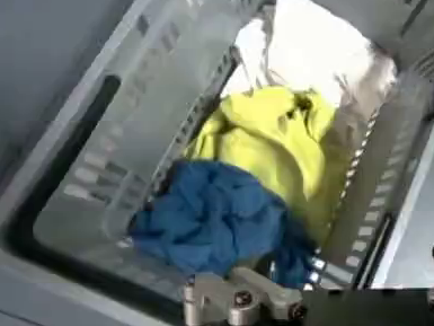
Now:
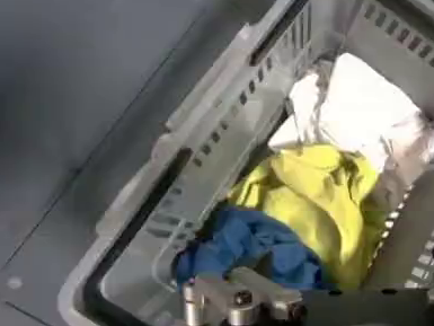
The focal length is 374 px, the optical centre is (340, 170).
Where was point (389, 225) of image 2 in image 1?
[355, 163]
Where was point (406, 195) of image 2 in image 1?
[368, 132]
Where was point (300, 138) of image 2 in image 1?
[252, 86]
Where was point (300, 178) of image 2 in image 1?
[254, 121]
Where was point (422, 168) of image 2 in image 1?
[379, 100]
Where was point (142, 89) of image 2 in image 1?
[81, 58]
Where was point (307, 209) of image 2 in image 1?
[265, 153]
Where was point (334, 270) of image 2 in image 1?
[299, 209]
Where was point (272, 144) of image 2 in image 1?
[223, 96]
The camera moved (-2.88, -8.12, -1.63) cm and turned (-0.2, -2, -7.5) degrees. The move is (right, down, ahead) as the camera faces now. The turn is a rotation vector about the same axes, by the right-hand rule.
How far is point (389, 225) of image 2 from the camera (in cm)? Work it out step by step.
Match in image 1: (355, 163)
Lens distortion: small
Without the rotation = (355, 163) rotated by (0.2, 2, 7.5) degrees = (369, 165)
Disparity in y = 165 - 225 = -60 px
Pixels from centre = 165 - 170 = -5 px
Depth = (focal length * move down - pixels from centre * move ahead) / disparity = (374 * (-8.12) - (-5) * (-1.63)) / (-60) = (-3036.88 - 8.15) / (-60) = -3045.03 / (-60) = 50.8 cm
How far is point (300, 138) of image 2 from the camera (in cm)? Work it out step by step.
Match in image 1: (252, 86)
Lens distortion: small
Without the rotation = (252, 86) rotated by (0.2, 2, 7.5) degrees = (277, 75)
Disparity in y = 75 - 138 = -63 px
Pixels from centre = 75 - 170 = -95 px
Depth = (focal length * move down - pixels from centre * move ahead) / disparity = (374 * (-8.12) - (-95) * (-1.63)) / (-63) = (-3036.88 - 154.85) / (-63) = -3191.73 / (-63) = 50.7 cm
